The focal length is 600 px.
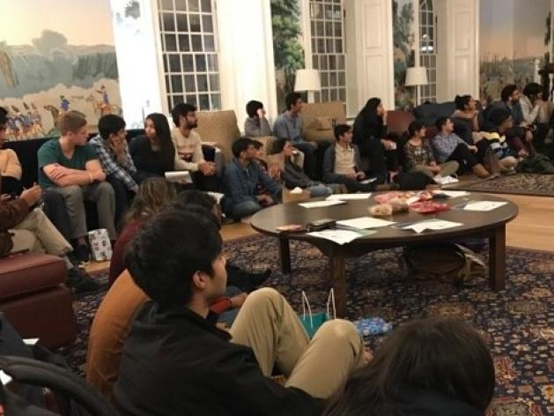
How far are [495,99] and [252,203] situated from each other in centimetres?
759

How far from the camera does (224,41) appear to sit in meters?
7.60

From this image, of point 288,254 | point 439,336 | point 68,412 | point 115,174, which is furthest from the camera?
point 115,174

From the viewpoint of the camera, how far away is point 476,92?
408 inches

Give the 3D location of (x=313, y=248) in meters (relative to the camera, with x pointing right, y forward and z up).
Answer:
(0.28, 4.47, -0.30)

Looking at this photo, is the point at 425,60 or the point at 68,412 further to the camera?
the point at 425,60

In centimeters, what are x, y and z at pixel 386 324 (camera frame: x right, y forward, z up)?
(53, 292, -57)

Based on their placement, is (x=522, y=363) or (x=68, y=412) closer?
(x=68, y=412)

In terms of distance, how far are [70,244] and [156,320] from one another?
3.10 m

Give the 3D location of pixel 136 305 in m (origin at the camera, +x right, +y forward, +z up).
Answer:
(-0.42, 1.77, -0.29)

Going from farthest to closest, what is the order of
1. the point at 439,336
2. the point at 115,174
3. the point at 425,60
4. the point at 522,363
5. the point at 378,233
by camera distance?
the point at 425,60, the point at 115,174, the point at 378,233, the point at 522,363, the point at 439,336

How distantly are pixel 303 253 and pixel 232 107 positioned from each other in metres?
3.88

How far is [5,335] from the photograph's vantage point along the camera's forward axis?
166cm

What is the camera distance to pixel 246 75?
7713 mm

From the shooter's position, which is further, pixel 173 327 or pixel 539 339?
pixel 539 339

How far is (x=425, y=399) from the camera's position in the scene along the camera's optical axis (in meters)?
0.98

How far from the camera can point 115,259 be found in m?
2.55

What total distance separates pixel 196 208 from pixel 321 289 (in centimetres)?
172

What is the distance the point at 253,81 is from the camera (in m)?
7.69

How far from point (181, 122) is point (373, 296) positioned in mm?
3070

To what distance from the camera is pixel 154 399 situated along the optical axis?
4.31 ft

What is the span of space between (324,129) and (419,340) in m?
6.73

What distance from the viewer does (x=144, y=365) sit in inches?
52.2
